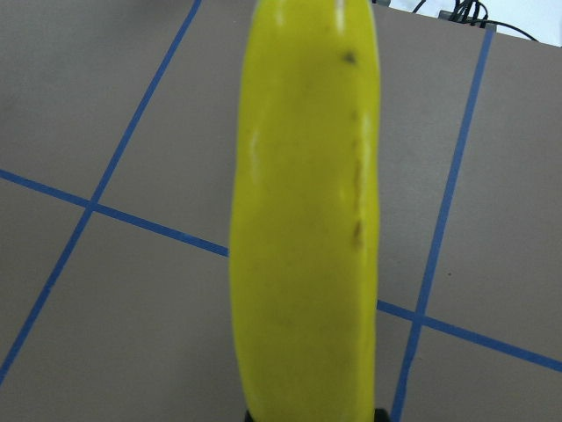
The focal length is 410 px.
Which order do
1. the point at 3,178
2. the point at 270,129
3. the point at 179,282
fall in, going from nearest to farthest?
the point at 270,129
the point at 179,282
the point at 3,178

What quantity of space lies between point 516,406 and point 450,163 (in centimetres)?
25.9

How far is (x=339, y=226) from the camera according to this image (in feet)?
0.320

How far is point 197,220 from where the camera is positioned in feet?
1.503

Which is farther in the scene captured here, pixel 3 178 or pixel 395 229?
pixel 3 178

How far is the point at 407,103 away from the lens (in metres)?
0.497

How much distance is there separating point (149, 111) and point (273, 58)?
1.434 ft

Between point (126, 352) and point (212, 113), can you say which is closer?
point (126, 352)

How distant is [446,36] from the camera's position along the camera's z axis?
0.526m

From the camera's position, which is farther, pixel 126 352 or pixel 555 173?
pixel 555 173

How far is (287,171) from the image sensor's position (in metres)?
0.101

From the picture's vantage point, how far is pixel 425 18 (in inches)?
21.10

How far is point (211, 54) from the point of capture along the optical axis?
1.736 feet

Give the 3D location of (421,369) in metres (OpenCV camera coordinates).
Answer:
(0.139, 0.159, 0.402)

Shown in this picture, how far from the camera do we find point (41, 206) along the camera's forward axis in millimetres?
470

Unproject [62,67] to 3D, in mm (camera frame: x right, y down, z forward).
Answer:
(-287, -187, 530)

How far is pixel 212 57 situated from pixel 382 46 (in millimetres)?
222

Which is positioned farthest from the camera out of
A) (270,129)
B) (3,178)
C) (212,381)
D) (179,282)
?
(3,178)

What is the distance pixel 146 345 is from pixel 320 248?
0.375 metres

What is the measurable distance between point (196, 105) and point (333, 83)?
43.3 cm

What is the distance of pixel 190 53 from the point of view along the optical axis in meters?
0.531

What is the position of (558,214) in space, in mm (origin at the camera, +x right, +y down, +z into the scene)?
(308, 5, 447)

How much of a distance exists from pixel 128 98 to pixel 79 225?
170 millimetres
